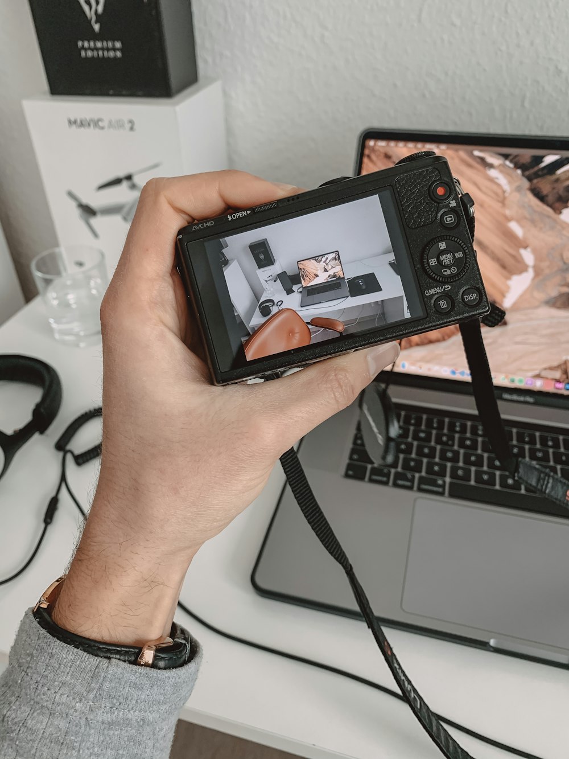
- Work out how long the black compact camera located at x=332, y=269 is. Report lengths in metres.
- I make the black compact camera located at x=332, y=269 about 0.104 metres.
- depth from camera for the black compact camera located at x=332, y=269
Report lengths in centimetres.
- 24.6 centimetres from the camera.
